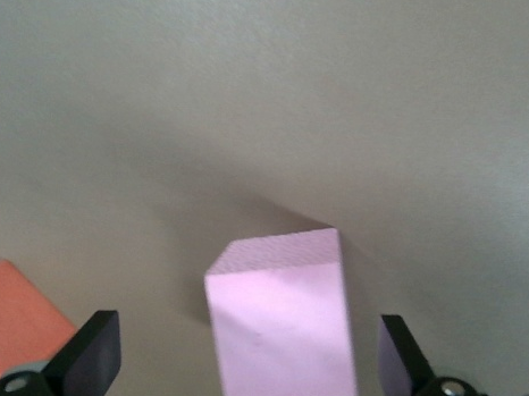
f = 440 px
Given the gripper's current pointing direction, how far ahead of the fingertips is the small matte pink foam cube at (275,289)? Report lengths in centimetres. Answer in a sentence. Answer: Measured along the approach axis, the fingertips are short of the small matte pink foam cube at (275,289) by 2.7 centimetres.
